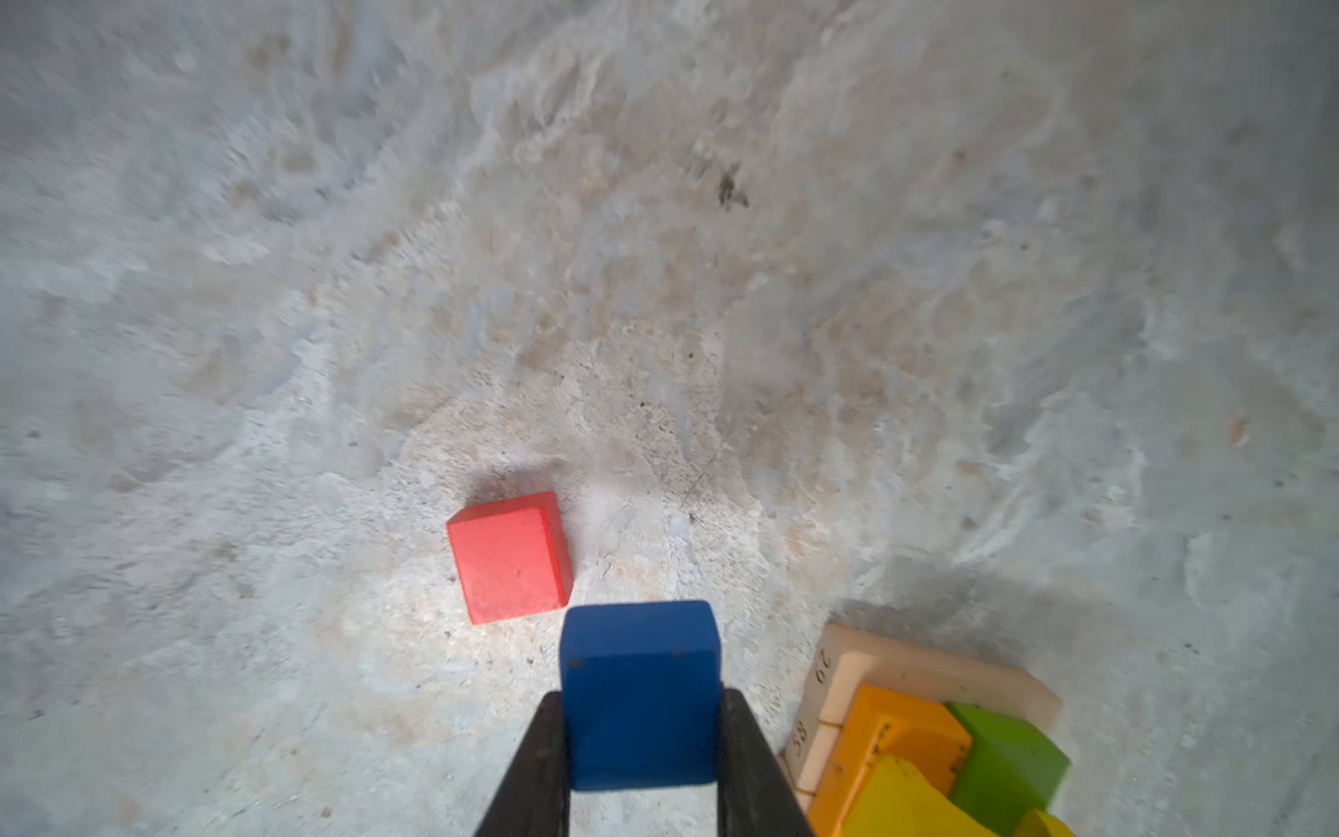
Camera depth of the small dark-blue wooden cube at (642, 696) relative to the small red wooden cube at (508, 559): closer.
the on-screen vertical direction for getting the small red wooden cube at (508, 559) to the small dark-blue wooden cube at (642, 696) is down
